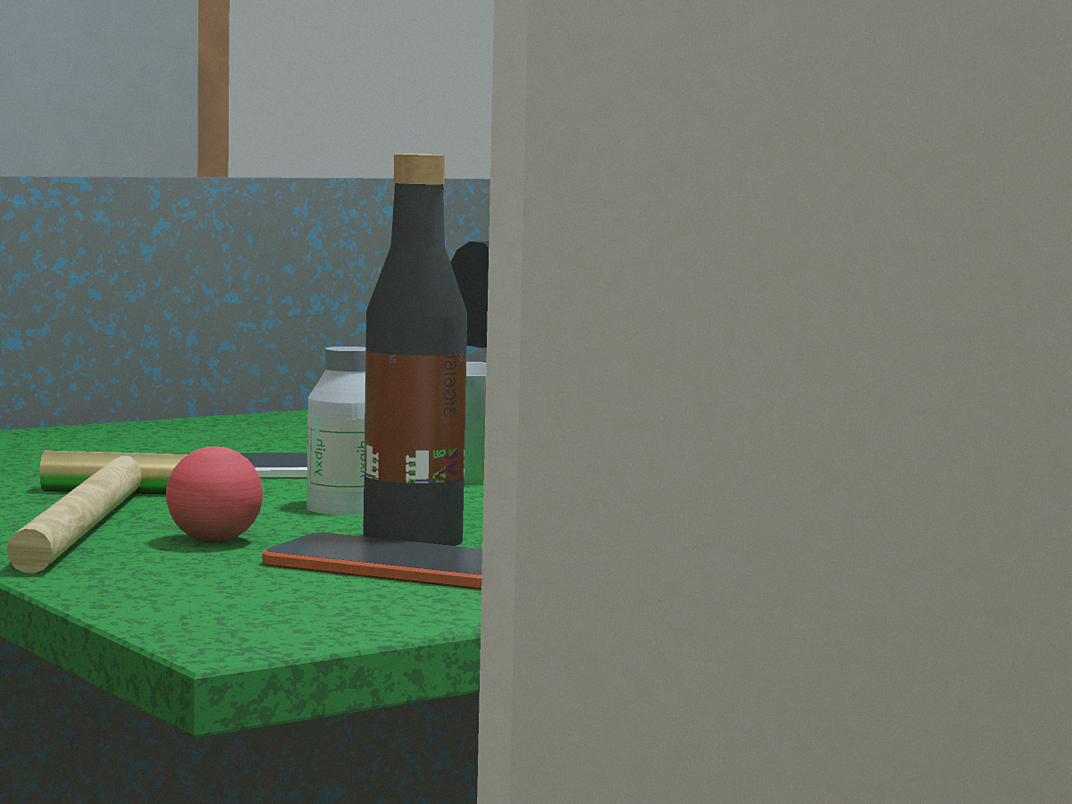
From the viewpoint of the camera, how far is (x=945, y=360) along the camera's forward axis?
87.8cm

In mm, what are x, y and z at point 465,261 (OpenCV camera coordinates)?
(-52, -104, 1617)

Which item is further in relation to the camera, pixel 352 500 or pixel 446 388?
pixel 352 500

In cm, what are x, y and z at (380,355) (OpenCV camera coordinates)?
(-9.1, -2.7, 127.8)

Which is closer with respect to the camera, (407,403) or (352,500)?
(407,403)

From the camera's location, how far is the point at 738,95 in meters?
0.797

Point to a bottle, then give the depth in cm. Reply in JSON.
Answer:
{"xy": [415, 372], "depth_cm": 127.2}

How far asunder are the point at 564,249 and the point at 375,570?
1.565 ft

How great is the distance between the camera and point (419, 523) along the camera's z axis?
128.4 centimetres

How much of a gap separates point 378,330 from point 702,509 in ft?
1.638

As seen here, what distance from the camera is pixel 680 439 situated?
31.48 inches

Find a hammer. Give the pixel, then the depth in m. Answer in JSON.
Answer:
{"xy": [85, 498], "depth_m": 1.295}

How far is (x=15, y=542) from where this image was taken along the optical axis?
1188 millimetres

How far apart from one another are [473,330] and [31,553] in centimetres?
50.2

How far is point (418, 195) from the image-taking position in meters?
1.274

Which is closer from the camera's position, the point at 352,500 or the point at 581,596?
the point at 581,596

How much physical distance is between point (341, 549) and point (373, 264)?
728 mm

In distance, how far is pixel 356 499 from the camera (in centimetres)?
139.3

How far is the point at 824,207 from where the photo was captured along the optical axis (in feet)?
2.719
